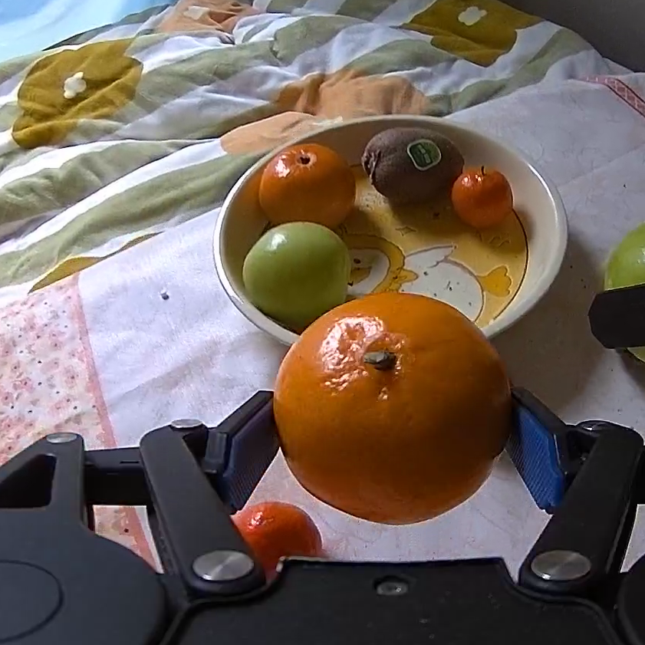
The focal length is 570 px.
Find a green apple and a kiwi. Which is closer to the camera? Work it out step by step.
Green apple: pixel (296, 270), depth ≈ 27.2 cm
Kiwi: pixel (411, 166), depth ≈ 33.5 cm
Compare the depths: 27.2 < 33.5
Closer to the camera: green apple
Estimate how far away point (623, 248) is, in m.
0.18
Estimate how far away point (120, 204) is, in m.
0.65
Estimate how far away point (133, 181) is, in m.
0.67
